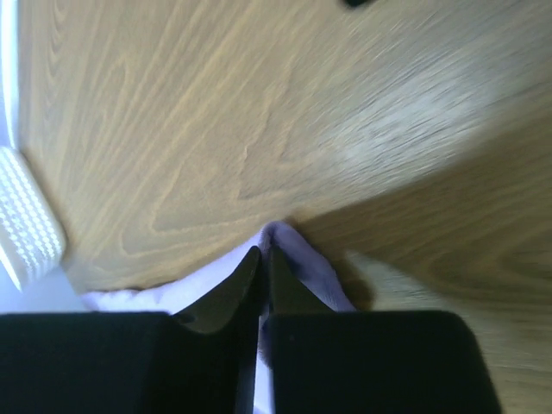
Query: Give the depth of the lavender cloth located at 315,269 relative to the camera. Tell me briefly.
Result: Close to 14.9 cm.
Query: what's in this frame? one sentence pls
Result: A dark gripper is at a pale purple cloth on a wood-grain surface, with part of a white, dotted-looking object at the left edge.
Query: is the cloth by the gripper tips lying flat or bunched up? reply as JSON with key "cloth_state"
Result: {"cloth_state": "bunched up"}
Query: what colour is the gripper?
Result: black
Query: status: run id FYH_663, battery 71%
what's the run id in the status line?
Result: FYH_663
